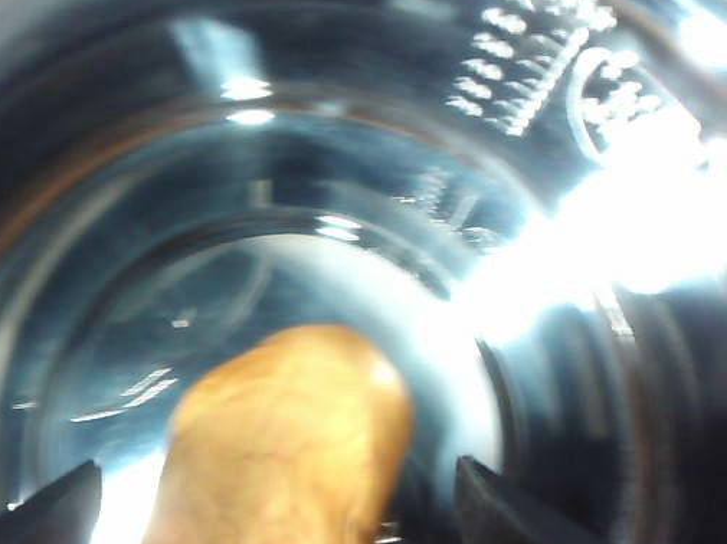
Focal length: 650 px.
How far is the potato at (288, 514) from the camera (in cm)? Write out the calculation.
Real size ≈ 4.1 cm
Opposite edges: (162, 481), (374, 537)
Apparent size = √((374 − 162)² + (537 − 481)²) = 219 px
Distance from the camera = focal length × real size / apparent size = 650 × 4.1 / 219 = 12.2 cm
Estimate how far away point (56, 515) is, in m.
0.103
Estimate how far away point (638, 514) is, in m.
0.151
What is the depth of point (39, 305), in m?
0.187
